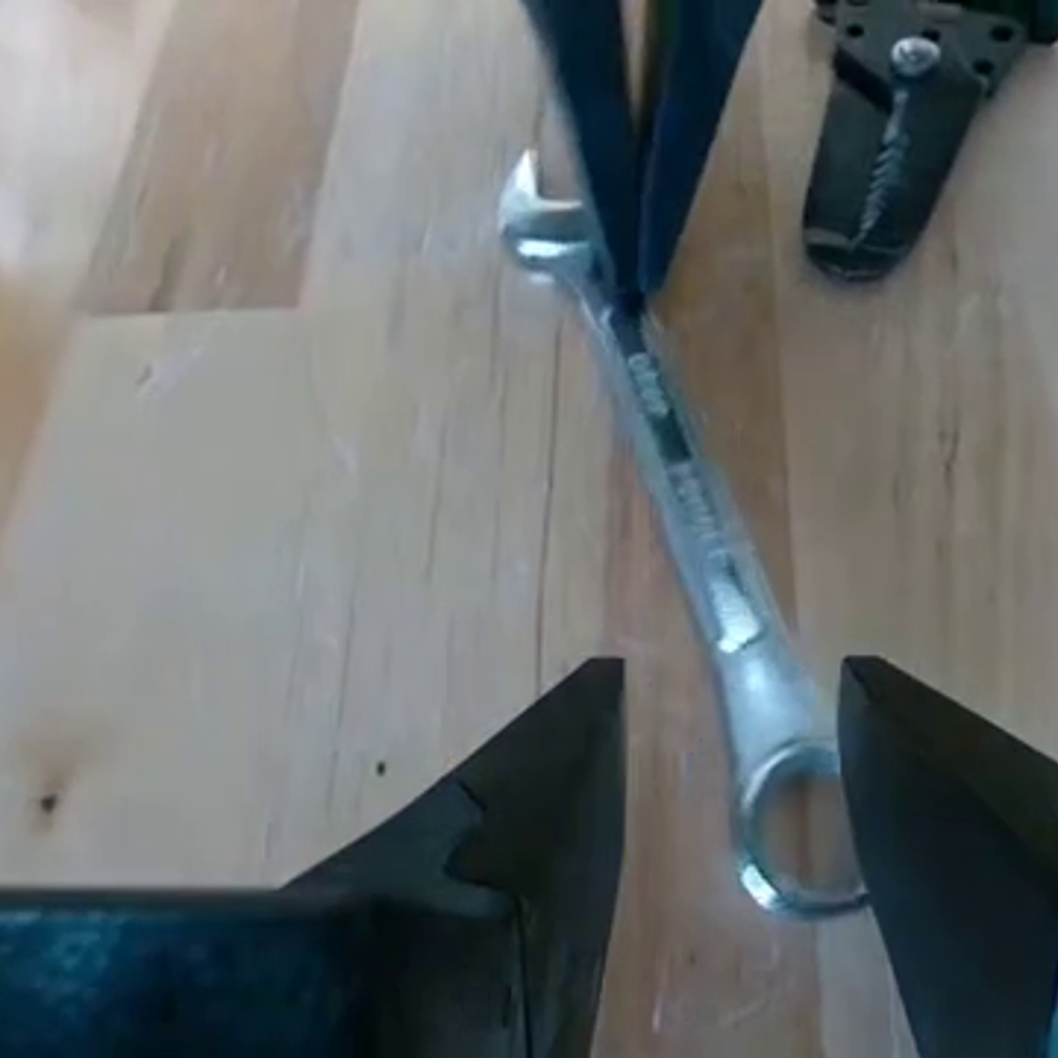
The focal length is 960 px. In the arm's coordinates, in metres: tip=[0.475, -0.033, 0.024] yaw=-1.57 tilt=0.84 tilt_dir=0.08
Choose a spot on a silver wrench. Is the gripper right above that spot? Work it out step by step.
Silver wrench: pixel (780, 733)
Going straight down, the gripper lands at: (749, 763)
Offset right in the picture ≈ 0.004 m
Offset up in the picture ≈ 0.004 m
Picture right, in the arm's axes = (cos(yaw), sin(yaw)) = (cos(-1.57), sin(-1.57)) = (0.001, -1.000)
Picture up, in the arm's axes = (-sin(yaw), cos(yaw)) = (1.000, 0.001)
Move = offset right · picture right + offset up · picture up = 0.004 · (0.001, -1.000) + 0.004 · (1.000, 0.001) = (0.004, -0.004) m
Target = tip + move = (0.475, -0.033) + (0.004, -0.004) = (0.479, -0.037) m
Length of the move = √(0.004² + (-0.004)²) = 0.006 m
Lined up (within 0.02 m)? 0.006 < 0.02, so yes
